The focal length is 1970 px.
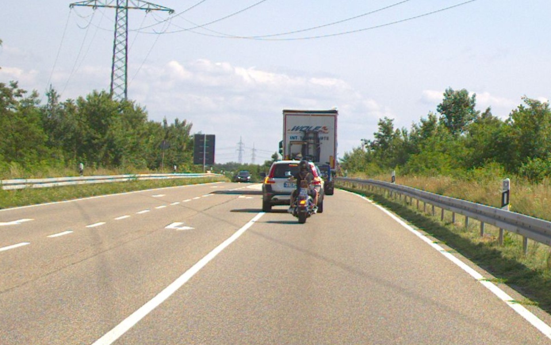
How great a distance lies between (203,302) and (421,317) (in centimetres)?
280

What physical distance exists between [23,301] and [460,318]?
455cm

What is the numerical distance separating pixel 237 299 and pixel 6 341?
5.14 meters

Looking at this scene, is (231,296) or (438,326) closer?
(438,326)

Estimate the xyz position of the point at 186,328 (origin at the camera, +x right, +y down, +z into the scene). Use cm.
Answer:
(-80, 138, 1768)

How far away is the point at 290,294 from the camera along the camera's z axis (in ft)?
72.6

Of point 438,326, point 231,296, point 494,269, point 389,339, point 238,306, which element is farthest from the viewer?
point 494,269

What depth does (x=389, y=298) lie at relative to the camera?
21.8 metres

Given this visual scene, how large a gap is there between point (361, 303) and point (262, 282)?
361cm

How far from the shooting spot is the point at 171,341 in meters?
16.3

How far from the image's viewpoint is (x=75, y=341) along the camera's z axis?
638 inches

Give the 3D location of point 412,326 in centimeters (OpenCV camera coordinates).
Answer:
(125, 140, 1801)

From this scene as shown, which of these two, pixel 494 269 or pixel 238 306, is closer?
pixel 238 306

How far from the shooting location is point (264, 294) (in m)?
22.1

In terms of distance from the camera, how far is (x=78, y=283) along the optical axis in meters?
23.6

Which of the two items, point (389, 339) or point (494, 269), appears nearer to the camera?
point (389, 339)

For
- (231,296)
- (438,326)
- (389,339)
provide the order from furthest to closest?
(231,296), (438,326), (389,339)

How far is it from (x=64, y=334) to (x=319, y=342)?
2191 mm

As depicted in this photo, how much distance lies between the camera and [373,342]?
16.4 m

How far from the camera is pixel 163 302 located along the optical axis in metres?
20.7

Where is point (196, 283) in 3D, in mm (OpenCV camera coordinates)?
(-955, 1335, 23923)

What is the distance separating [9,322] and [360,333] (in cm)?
318

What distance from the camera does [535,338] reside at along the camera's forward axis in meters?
17.0
